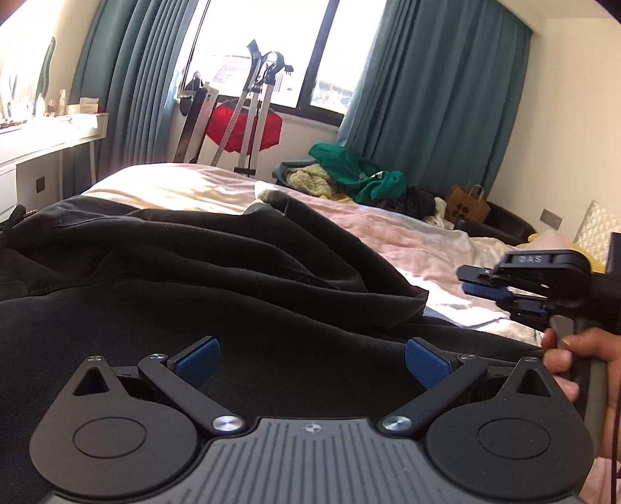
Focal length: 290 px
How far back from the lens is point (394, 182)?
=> 4.7 ft
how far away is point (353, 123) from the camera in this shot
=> 5.3 ft
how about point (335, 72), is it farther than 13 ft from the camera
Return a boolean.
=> false
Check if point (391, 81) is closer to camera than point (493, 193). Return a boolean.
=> true
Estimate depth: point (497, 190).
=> 6.3 ft
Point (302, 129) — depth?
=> 5.6 ft
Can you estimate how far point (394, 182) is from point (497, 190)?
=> 3.8 ft
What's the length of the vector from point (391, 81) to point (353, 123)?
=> 1.3 ft
